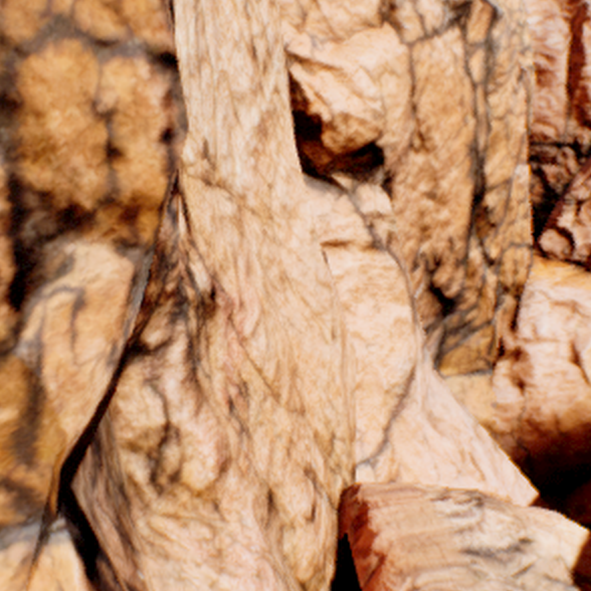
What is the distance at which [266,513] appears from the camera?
42.1 ft

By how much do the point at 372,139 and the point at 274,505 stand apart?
13.3m

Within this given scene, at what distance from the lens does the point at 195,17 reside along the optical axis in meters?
13.0

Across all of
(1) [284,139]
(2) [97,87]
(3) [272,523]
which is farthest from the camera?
(1) [284,139]

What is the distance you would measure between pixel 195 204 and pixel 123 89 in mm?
5715

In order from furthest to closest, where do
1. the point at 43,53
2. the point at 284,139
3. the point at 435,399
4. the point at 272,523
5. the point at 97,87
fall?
1. the point at 435,399
2. the point at 284,139
3. the point at 272,523
4. the point at 97,87
5. the point at 43,53

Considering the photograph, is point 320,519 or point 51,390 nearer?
point 51,390

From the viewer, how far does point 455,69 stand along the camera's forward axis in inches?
980

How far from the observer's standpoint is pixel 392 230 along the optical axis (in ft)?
73.8

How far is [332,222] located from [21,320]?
1595 cm

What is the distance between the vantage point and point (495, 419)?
31618mm

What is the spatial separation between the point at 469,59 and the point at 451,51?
1.36 metres

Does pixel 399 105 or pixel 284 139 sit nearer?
pixel 284 139

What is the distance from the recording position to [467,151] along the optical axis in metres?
26.7

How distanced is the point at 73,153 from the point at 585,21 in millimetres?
43858

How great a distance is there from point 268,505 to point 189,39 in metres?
9.49

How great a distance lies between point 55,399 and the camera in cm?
717

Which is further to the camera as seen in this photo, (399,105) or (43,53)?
(399,105)

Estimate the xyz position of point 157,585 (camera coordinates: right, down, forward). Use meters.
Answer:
(-2.18, 4.49, 10.23)

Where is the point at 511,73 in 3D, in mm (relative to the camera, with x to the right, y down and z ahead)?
(9215, -9619, 27559)

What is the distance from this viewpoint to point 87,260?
7079mm

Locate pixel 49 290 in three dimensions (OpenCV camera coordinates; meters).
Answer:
(-2.64, -0.07, 6.76)

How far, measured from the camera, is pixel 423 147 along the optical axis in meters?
24.7
